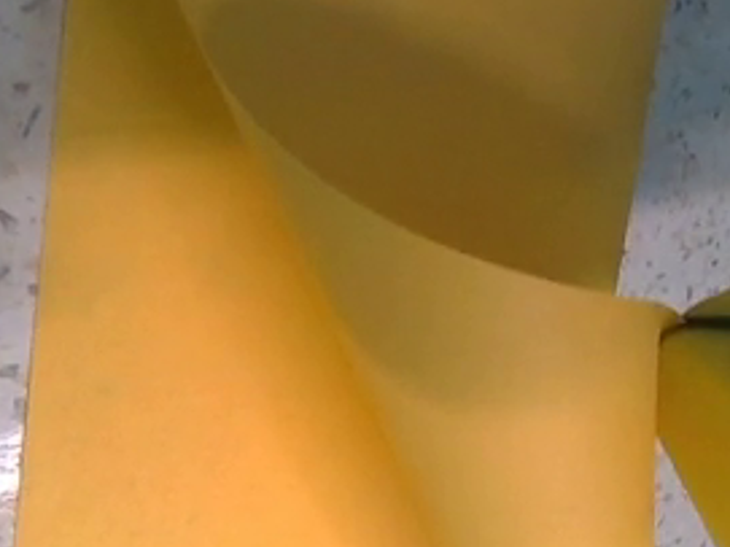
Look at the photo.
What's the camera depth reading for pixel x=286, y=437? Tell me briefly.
About 6.0 inches.

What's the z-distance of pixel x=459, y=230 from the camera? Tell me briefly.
6.4 inches or so.

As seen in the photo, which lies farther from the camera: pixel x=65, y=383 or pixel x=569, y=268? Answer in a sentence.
Pixel x=569, y=268 sits farther back.

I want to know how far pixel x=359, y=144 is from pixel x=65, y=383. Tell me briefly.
About 2.0 inches apart.

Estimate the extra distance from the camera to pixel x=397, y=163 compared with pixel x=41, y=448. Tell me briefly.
0.9 inches more distance.

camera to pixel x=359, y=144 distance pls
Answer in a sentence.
It's about 5.7 inches away.

